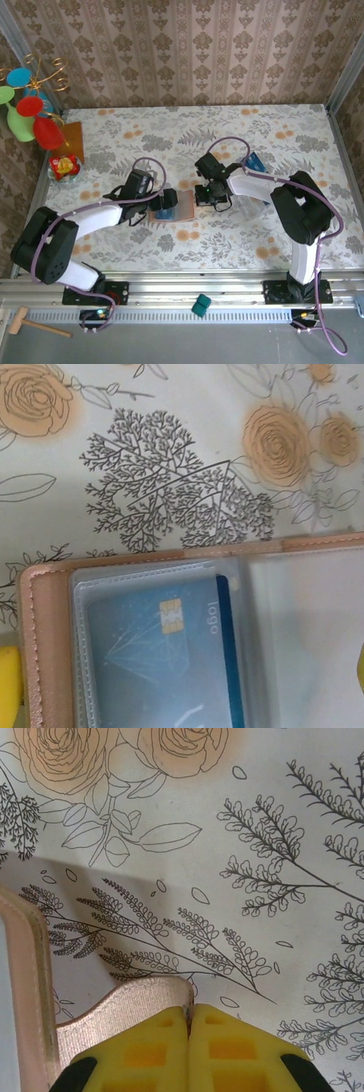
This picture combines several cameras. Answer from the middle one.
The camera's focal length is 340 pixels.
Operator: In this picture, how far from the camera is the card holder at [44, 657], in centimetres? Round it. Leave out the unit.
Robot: 11
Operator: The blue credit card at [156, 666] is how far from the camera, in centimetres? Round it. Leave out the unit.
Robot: 11
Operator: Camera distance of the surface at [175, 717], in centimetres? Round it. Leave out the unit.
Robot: 11
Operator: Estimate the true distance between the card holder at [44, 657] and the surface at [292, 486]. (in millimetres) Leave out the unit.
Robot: 126
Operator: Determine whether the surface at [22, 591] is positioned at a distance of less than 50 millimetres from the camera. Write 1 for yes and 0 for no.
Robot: 0
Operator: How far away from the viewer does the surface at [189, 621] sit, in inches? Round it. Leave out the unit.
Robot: 5
